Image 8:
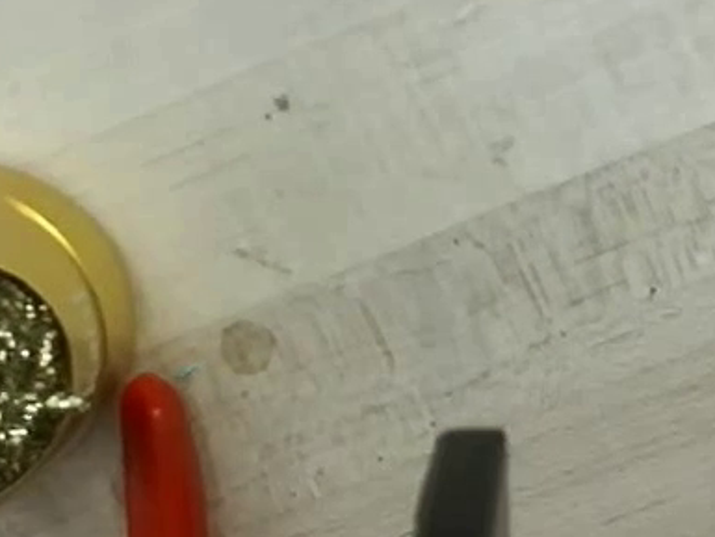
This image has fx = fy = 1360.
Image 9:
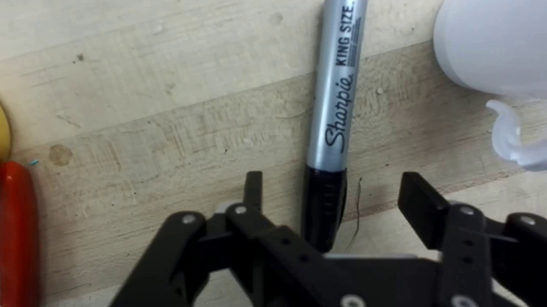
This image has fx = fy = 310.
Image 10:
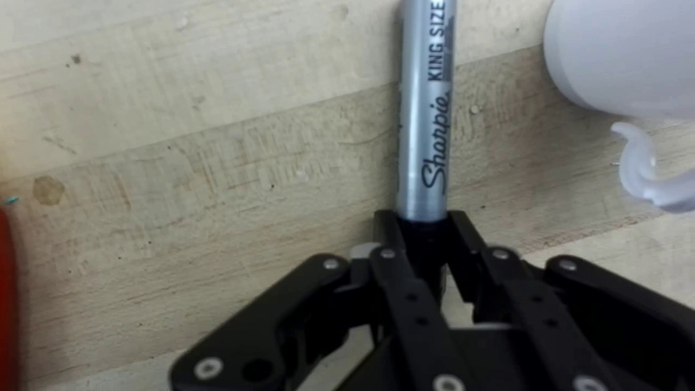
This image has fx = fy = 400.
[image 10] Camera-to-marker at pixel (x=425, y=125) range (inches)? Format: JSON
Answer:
{"estimate_in": 5.9}
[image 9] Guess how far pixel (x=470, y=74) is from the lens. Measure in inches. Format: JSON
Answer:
{"estimate_in": 6.1}
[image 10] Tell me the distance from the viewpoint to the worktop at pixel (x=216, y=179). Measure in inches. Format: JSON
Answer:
{"estimate_in": 6.7}
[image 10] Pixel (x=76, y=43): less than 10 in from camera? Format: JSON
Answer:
{"estimate": true}
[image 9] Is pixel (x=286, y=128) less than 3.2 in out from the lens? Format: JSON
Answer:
{"estimate": false}
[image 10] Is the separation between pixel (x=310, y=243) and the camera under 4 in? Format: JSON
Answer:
{"estimate": false}
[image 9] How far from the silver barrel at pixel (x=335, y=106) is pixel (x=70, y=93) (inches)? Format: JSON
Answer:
{"estimate_in": 5.5}
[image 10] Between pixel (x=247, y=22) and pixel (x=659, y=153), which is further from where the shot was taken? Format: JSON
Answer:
{"estimate": "pixel (x=659, y=153)"}
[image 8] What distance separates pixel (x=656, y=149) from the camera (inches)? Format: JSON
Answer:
{"estimate_in": 11.4}
